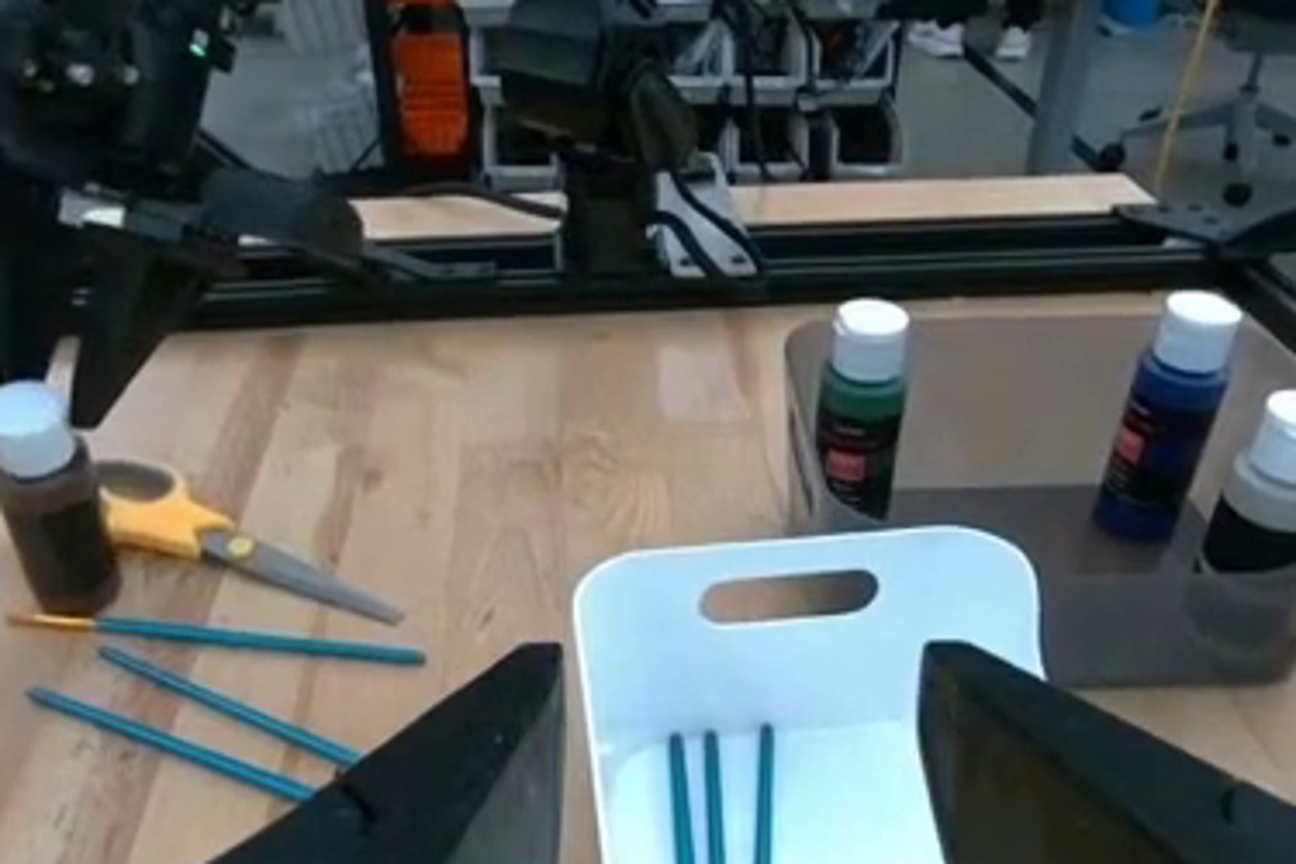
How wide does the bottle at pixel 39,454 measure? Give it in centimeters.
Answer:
3.4
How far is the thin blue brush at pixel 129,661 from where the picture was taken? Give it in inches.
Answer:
16.3
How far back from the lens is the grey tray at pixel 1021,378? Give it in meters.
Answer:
0.533
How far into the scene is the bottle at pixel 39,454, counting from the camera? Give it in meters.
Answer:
0.392
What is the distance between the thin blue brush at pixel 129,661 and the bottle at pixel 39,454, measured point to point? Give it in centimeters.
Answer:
8.3
